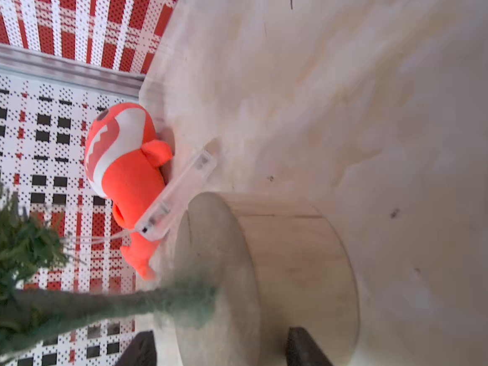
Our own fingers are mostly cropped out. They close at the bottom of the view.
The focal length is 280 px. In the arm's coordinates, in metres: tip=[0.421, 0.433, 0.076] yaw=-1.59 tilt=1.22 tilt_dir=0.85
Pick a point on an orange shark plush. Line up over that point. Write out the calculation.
Orange shark plush: pixel (124, 151)
Spot straight below the gripper: (245, 349)
Error right in the picture ~ -0.261 m
Error up in the picture ~ 0.144 m
Picture right, in the arm's axes = (cos(yaw), sin(yaw)) = (cos(-1.59), sin(-1.59)) = (-0.019, -1.000)
Picture up, in the arm's axes = (-sin(yaw), cos(yaw)) = (1.000, -0.019)
Move = error right * picture right + error up * picture up = -0.261 * (-0.019, -1.000) + 0.144 * (1.000, -0.019) = (0.149, 0.258) m
New position = tip + move = (0.421, 0.433) + (0.149, 0.258) = (0.570, 0.691) m
Length of the move = sqrt(0.149**2 + 0.258**2) = 0.298 m
Lined up before moving (within 0.02 m)? 0.298 >= 0.02, so no
